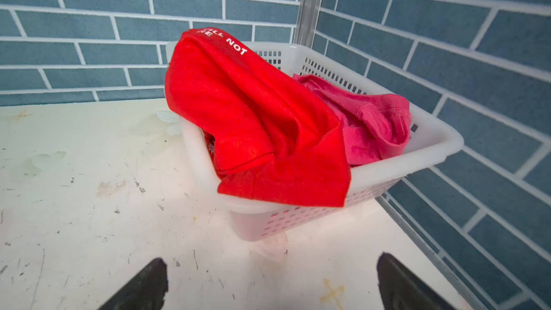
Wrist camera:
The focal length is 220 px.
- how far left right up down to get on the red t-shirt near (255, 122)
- left by 0.8 cm / up by 2.1 cm
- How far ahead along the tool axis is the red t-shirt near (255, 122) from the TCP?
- 10.4 cm
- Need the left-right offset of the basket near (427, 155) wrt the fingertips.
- right by 14.4 cm
